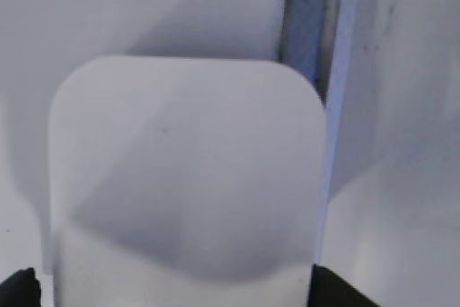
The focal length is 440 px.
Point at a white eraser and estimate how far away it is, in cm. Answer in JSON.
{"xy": [185, 182], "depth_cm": 10.1}
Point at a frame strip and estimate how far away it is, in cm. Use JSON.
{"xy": [302, 27], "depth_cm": 11.7}
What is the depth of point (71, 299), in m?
0.11
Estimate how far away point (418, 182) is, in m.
0.14
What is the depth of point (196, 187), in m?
0.10
